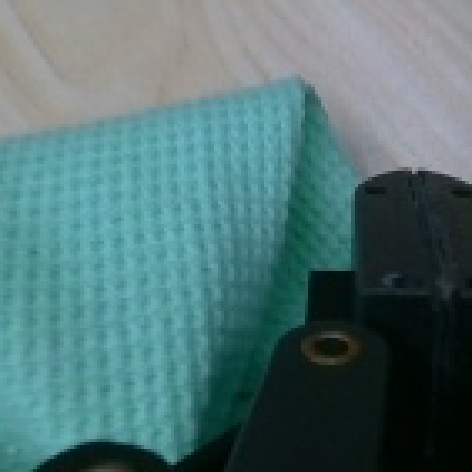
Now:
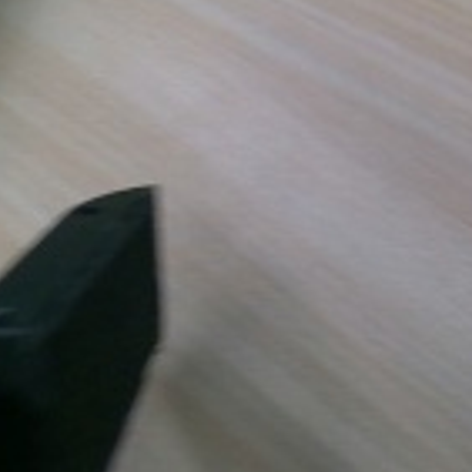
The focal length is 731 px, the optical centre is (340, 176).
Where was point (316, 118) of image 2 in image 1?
out of view
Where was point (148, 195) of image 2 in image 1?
on the gripper
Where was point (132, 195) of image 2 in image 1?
on the gripper
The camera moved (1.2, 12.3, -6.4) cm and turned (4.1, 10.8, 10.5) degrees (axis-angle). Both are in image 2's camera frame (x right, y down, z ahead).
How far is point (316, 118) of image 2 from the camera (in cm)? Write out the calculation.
Same point in image 1: out of view, so can't triangulate
Estimated depth ≈ 12.9 cm
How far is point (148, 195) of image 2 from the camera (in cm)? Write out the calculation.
Same point in image 1: it moves with the camera, so can't triangulate
Estimated depth ≈ 8.9 cm
